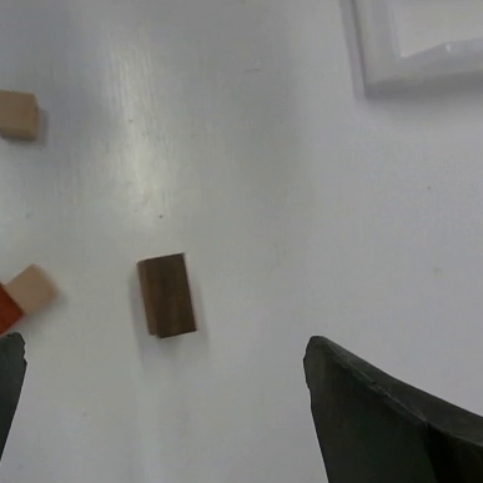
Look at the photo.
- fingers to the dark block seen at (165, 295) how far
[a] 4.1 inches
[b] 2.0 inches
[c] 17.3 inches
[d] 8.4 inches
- d
